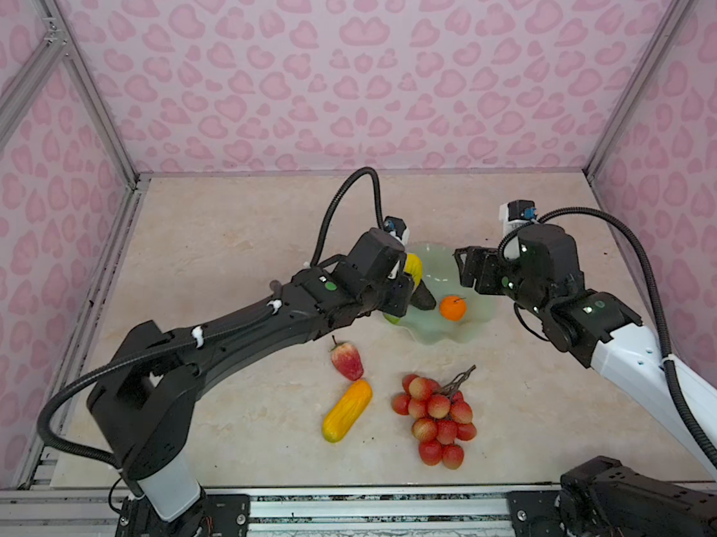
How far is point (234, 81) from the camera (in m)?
1.071
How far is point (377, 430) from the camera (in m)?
0.838
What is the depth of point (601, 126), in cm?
116.9
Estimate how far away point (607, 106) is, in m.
1.123
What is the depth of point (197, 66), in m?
1.040
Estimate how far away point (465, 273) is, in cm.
73.7
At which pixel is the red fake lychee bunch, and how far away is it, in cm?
(442, 419), 79.5 cm
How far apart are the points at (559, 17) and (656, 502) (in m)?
0.839
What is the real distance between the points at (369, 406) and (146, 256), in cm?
58.7
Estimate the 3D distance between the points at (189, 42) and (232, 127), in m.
0.226
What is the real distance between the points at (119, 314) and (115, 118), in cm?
46.1
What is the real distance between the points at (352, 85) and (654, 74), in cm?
63.7
